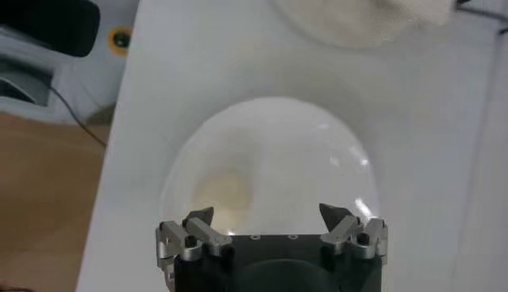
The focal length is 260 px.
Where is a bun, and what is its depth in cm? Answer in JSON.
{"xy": [226, 194], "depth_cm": 36.4}
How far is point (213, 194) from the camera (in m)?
0.359
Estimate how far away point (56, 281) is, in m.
0.963
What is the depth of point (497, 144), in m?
0.463
